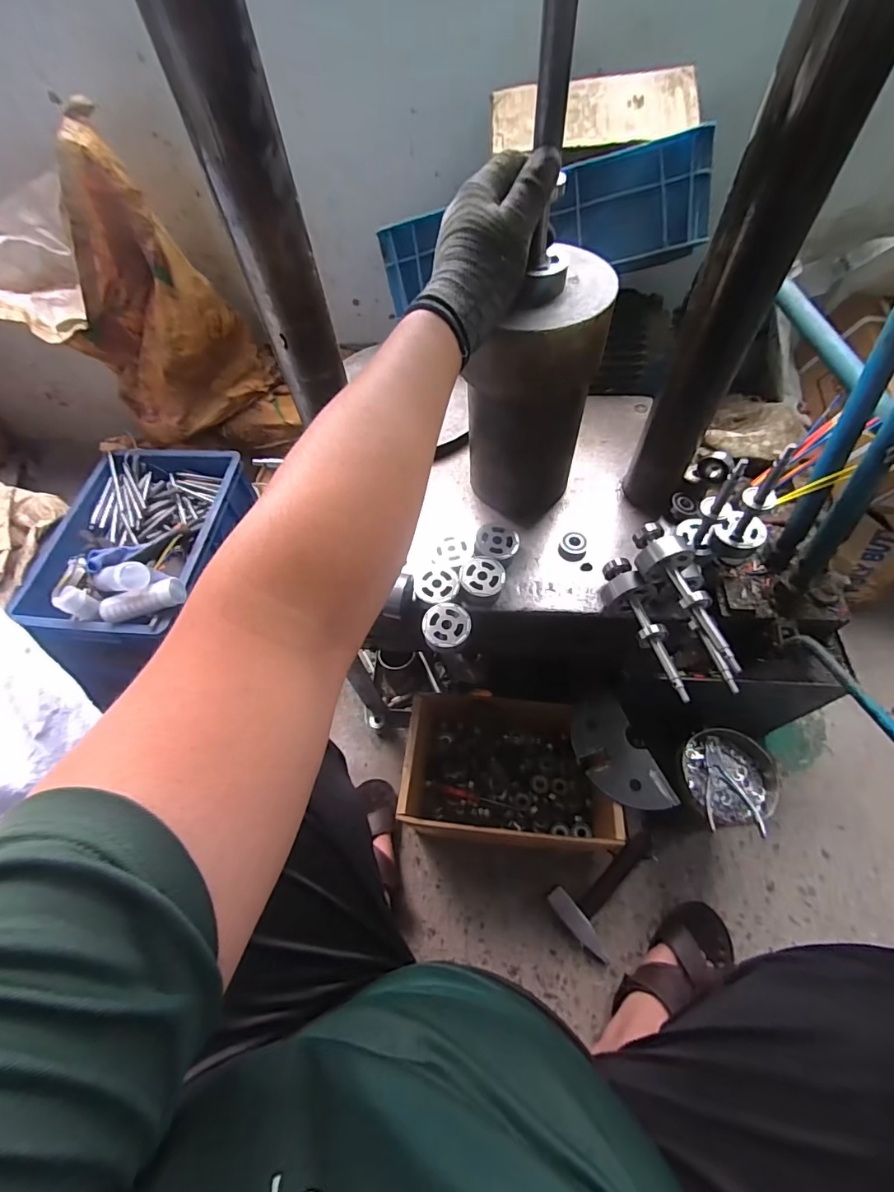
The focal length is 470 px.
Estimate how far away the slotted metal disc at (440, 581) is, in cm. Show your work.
Endpoints: (414, 584), (460, 584)
Physical size ≈ 5.2 cm
Size in the image = 460 - 414 = 46 px
Distance from the camera = focal length × physical size / size in the image = 470 × 5.2 / 46 = 53.1 cm
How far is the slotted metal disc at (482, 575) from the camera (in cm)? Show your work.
Endpoints: (459, 577), (505, 577)
Physical size ≈ 5.4 cm
Size in the image = 505 - 459 = 46 px
Distance from the camera = focal length × physical size / size in the image = 470 × 5.4 / 46 = 55.2 cm
